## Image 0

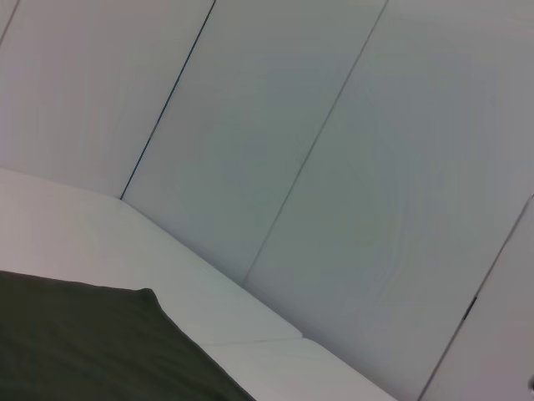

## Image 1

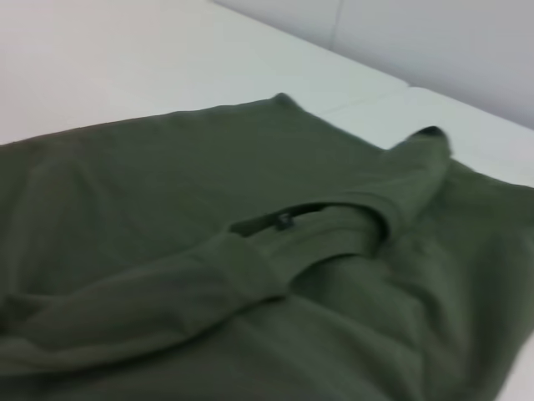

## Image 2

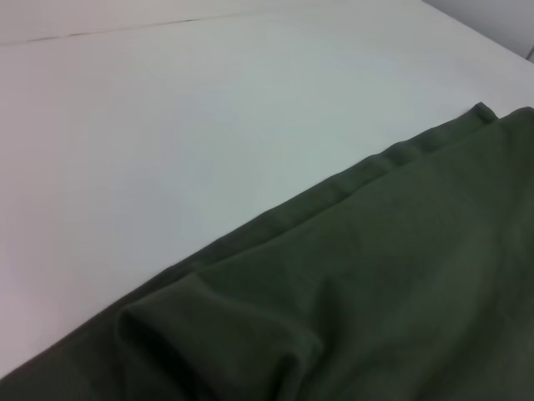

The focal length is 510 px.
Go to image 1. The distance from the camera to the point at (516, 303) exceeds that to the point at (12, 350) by 4.2 in.
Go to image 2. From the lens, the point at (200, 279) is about 8.7 in away.
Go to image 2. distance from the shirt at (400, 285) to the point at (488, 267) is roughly 3.1 in
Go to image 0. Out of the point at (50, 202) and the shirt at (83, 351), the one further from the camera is the point at (50, 202).
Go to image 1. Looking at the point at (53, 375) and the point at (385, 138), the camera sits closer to the point at (53, 375).
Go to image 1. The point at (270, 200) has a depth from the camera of 17.0 in.
